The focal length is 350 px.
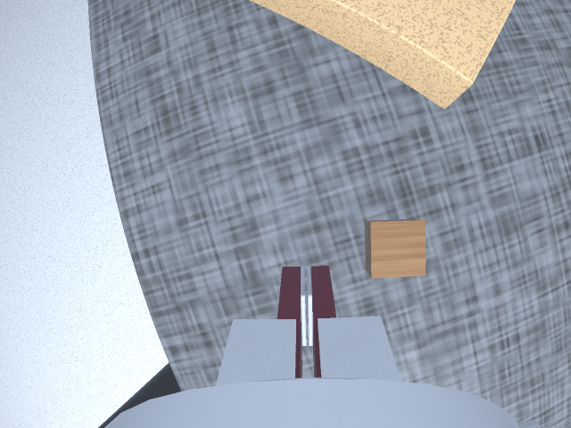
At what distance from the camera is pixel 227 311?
0.572 ft

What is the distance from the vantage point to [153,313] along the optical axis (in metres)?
0.180

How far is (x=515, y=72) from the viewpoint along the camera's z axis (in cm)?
15.6

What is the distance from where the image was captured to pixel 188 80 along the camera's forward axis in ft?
0.580

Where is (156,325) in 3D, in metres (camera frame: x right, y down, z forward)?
(-0.071, 0.060, 0.179)

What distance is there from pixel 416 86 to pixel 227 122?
9.6 centimetres

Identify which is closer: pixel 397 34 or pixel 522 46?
pixel 397 34

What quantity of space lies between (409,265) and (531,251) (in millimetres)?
80

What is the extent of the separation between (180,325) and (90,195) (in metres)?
1.128

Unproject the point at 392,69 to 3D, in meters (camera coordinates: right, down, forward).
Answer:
(0.051, -0.071, 0.158)

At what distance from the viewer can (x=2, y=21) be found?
3.927 feet

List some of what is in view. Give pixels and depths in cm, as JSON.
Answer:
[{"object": "block", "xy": [395, 248], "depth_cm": 14.2}]

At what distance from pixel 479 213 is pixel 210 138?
14.2 cm

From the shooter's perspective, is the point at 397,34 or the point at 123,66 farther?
the point at 123,66

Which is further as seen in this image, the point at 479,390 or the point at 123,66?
the point at 123,66

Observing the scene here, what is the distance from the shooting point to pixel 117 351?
3.615 feet

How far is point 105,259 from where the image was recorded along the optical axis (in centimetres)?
110.2

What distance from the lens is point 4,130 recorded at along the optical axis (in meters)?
1.172
